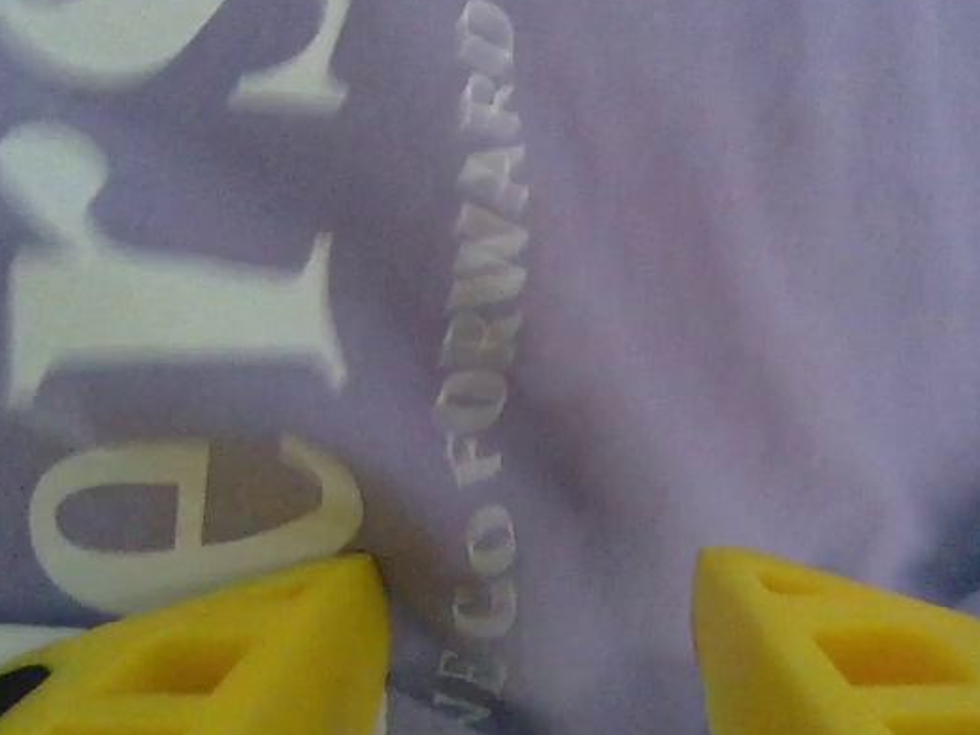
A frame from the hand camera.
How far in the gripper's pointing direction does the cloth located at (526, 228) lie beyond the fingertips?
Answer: ~24 mm.
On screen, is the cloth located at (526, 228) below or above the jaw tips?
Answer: Above.
